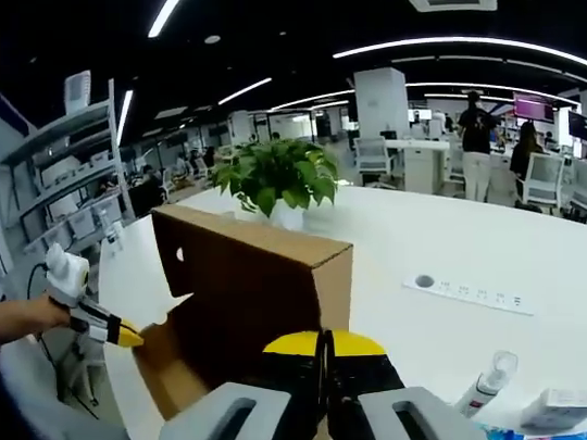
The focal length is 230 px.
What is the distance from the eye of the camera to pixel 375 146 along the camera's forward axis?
298.4 cm

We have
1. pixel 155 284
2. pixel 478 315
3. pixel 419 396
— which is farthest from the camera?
pixel 155 284

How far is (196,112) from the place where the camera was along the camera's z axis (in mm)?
5314

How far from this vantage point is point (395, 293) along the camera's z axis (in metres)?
0.40

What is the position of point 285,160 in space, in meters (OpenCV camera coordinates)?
(-0.024, -0.161, 0.609)

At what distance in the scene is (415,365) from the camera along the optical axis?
0.24 meters

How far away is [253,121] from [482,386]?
6.28m

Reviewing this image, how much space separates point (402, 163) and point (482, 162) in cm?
128.5

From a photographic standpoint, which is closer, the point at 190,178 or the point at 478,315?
the point at 478,315

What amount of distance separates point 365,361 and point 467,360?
30.2cm

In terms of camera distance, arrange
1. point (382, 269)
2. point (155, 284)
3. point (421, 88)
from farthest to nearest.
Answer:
point (421, 88), point (155, 284), point (382, 269)

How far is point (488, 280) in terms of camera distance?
1.120 feet

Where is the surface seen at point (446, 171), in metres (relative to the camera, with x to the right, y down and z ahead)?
(2.005, -0.669, 2.524)

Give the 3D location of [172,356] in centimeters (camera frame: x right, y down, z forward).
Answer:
(-22.3, 23.6, 31.3)

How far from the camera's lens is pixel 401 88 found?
450.7cm

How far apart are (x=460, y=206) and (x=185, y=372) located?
955mm

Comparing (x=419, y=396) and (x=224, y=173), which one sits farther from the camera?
(x=224, y=173)

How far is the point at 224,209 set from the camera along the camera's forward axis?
3.689ft

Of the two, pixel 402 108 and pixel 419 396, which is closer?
pixel 419 396

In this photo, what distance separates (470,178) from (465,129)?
1.902 feet

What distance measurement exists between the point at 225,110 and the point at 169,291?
20.052 feet

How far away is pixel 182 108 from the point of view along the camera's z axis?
496.7cm

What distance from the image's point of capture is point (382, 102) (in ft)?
15.16
